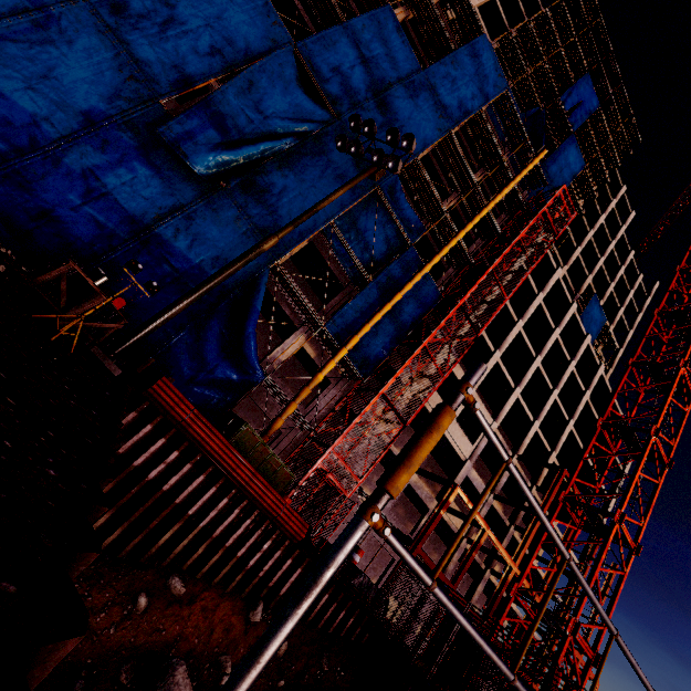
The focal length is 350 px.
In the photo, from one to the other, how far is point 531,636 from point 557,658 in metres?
17.1

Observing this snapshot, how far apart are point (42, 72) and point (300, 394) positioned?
15.7 metres

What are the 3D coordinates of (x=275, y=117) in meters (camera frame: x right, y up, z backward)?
(-3.40, 11.06, -17.09)

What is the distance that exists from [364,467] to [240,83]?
1949 cm

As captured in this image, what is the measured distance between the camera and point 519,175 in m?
26.5

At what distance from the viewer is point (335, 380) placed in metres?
21.1

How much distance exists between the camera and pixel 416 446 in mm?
1071

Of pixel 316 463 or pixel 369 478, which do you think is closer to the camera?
pixel 316 463

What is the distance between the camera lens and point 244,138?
16.4 metres

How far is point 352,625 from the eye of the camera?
40.5 feet

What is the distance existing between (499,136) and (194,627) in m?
39.6

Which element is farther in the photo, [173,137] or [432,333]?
[432,333]

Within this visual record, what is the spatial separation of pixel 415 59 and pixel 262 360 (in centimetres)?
2099

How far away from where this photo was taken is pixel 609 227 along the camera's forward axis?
164 feet

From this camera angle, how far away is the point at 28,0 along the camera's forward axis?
12.7 metres

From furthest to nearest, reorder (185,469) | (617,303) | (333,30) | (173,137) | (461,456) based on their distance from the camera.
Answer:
(617,303)
(461,456)
(333,30)
(173,137)
(185,469)

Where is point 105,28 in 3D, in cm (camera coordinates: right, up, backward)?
(-951, 1255, -1385)

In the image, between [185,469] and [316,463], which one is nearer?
[185,469]

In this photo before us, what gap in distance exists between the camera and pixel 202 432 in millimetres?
9929

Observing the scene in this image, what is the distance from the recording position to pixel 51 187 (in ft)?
42.4

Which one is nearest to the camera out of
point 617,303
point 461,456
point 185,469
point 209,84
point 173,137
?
point 185,469

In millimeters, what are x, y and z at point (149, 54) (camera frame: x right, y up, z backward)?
(-8181, 12130, -14626)

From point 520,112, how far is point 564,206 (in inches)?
642
